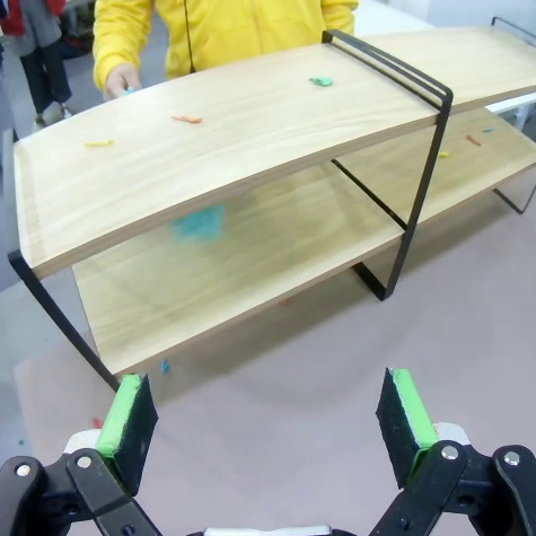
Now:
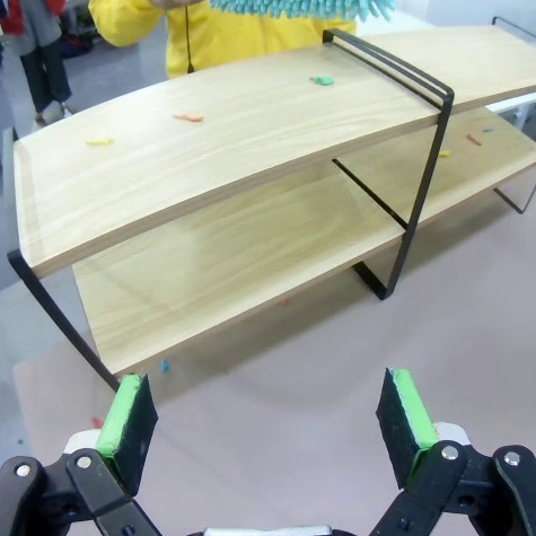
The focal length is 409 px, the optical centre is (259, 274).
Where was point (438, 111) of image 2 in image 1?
[437, 111]
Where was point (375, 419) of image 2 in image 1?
[374, 419]
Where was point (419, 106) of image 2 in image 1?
[418, 107]
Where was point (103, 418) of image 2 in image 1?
[103, 418]
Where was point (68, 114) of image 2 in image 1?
[68, 115]
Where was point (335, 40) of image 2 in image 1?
[334, 40]
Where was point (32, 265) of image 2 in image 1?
[32, 266]
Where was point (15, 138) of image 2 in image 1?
[15, 139]
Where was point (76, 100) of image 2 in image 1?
[76, 101]
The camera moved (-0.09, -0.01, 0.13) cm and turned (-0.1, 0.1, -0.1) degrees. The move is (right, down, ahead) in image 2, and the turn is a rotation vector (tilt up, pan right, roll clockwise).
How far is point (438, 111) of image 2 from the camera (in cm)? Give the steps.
Match in image 1: (437, 111)
Lens distortion: too large to triangulate
Depth ≈ 36.2 cm
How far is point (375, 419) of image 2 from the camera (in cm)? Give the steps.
Match in image 1: (374, 419)
Lens distortion: too large to triangulate
Depth ≈ 52.1 cm
